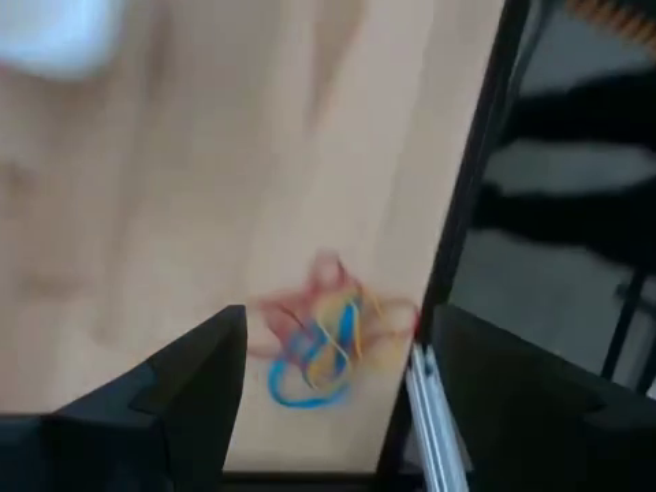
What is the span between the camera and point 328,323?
1.034 feet

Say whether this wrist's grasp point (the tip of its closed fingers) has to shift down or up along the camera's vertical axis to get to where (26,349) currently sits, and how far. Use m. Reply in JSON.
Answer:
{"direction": "down", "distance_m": 0.040}

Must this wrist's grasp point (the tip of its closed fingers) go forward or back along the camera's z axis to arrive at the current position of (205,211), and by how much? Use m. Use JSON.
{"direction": "forward", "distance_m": 0.160}

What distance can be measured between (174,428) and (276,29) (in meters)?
0.259

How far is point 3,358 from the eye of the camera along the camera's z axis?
0.242 m

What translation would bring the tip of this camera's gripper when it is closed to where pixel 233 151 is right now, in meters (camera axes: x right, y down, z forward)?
(-0.063, -0.078, 0.160)

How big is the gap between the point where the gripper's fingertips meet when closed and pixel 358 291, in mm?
211

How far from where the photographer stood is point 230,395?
0.088 metres

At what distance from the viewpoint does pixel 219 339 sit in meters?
0.082

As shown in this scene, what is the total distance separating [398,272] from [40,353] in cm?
23.9

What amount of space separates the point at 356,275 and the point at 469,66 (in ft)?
0.555

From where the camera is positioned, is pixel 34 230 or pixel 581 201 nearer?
pixel 34 230

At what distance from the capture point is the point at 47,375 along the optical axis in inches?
9.92

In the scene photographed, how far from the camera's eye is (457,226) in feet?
1.121

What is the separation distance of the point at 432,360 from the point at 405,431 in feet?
0.215

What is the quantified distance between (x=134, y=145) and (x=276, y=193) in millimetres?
89

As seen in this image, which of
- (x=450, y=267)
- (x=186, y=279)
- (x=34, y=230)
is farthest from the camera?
(x=450, y=267)

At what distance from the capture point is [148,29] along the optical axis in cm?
24.0

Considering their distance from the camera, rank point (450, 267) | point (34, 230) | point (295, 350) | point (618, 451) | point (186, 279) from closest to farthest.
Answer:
point (618, 451)
point (34, 230)
point (186, 279)
point (295, 350)
point (450, 267)

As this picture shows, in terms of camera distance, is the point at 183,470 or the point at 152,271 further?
the point at 152,271

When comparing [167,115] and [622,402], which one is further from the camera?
[167,115]

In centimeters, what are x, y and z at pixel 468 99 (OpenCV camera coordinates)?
(10.1, -10.6, 32.5)

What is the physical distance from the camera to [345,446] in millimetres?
341

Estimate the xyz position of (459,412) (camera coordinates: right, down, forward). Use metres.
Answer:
(0.027, 0.035, 0.093)

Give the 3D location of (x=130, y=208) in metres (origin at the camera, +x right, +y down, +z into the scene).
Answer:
(-0.116, -0.022, 0.253)

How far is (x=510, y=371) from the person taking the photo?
7.5 centimetres

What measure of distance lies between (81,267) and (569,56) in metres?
0.405
